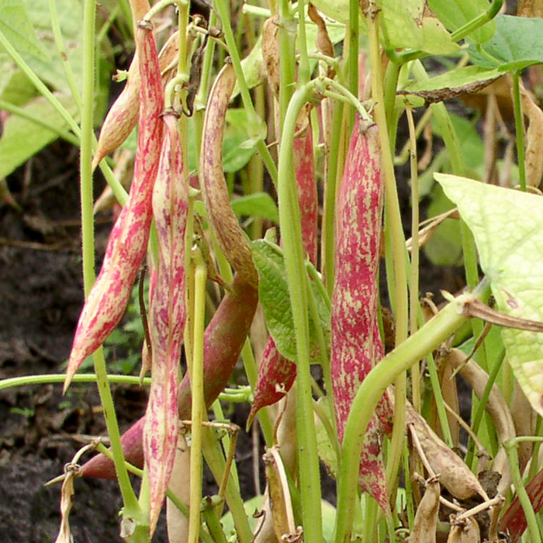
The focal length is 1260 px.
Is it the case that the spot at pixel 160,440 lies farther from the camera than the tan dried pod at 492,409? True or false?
false
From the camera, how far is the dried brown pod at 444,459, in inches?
17.8 inches
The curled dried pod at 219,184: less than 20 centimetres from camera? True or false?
false
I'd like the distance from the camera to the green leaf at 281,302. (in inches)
18.2 inches
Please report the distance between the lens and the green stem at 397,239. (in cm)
43.0 centimetres
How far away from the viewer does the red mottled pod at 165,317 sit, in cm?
41.0 centimetres
